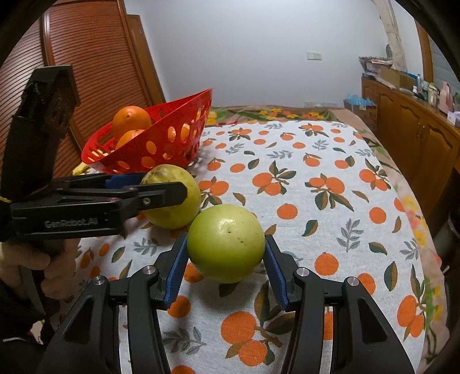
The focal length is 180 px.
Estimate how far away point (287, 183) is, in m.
0.196
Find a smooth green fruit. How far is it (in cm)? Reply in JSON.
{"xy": [226, 243], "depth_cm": 8.7}
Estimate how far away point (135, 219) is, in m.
0.211
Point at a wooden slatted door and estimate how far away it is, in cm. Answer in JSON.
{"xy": [95, 72], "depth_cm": 67.7}
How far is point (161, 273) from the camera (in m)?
0.075
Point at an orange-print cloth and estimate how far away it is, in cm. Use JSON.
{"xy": [316, 187], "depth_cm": 18.0}
